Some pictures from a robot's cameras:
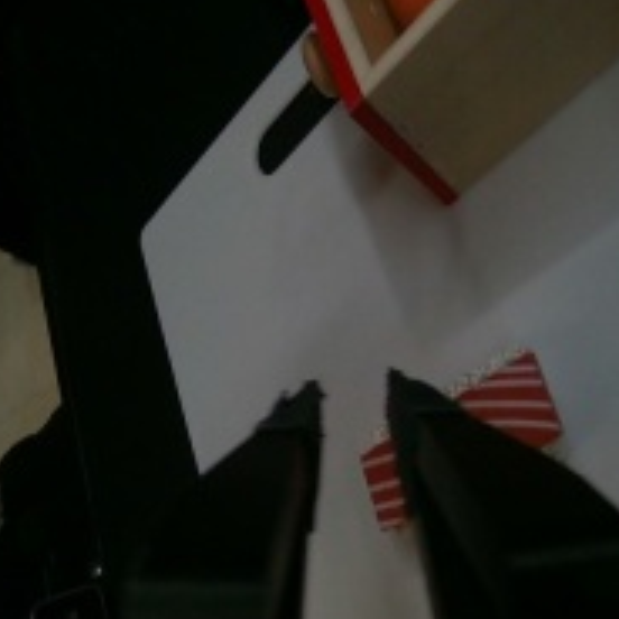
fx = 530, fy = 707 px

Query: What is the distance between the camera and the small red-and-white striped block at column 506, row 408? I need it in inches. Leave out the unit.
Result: 7.3
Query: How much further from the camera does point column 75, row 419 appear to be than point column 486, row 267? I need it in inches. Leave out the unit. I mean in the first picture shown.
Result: 5.8
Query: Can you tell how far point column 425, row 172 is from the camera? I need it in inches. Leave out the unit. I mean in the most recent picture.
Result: 8.2
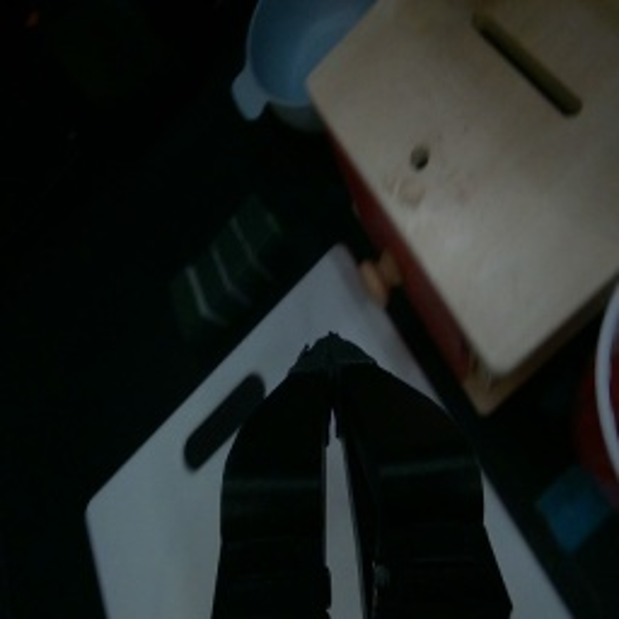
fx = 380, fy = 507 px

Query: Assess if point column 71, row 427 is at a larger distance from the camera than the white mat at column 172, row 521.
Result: Yes
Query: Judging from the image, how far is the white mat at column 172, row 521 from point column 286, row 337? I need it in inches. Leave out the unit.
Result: 5.2
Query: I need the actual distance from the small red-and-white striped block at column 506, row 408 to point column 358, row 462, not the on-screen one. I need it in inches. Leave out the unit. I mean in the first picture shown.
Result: 3.0
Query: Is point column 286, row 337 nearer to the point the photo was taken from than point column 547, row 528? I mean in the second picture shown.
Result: No
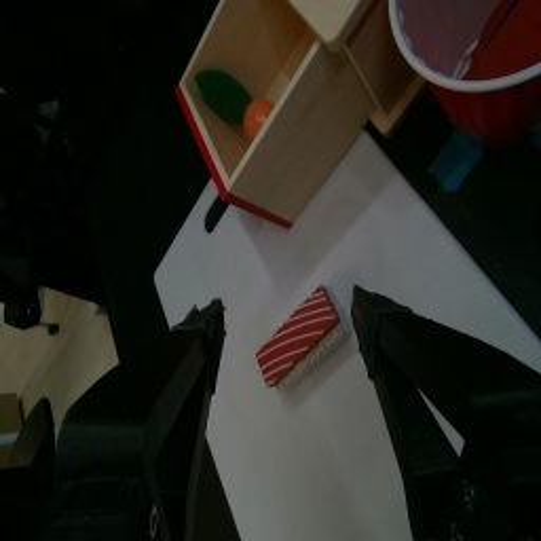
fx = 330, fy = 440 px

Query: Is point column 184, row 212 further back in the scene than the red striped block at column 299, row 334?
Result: Yes
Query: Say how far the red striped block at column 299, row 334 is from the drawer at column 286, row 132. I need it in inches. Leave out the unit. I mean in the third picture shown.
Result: 4.5
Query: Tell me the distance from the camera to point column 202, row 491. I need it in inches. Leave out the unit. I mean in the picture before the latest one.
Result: 10.8
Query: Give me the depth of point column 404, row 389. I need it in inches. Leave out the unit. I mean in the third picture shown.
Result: 4.6
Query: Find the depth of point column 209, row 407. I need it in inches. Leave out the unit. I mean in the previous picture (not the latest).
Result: 11.5
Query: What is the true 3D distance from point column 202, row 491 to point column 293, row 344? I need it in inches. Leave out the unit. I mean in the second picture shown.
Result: 4.1
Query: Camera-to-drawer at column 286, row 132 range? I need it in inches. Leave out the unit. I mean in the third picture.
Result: 9.2
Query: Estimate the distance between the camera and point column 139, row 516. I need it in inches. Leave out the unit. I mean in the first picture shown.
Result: 12.5
